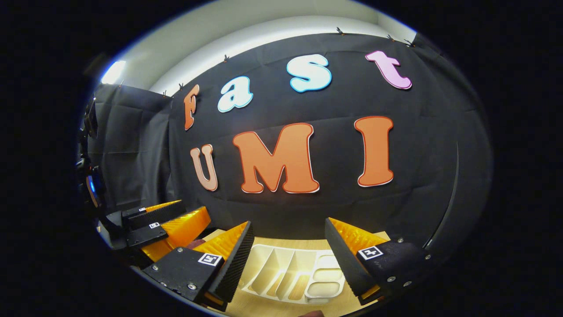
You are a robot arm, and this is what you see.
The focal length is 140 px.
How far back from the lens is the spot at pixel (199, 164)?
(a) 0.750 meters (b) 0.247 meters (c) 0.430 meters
(a)
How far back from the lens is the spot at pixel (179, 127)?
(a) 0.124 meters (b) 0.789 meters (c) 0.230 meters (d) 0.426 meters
(b)
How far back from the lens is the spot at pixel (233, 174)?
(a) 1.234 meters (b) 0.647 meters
(b)
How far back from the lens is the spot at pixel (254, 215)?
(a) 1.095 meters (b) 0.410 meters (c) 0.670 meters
(c)
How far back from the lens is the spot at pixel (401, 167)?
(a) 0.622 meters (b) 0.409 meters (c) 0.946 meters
(b)
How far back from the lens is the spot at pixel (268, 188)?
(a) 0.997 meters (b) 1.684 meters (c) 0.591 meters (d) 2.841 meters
(c)
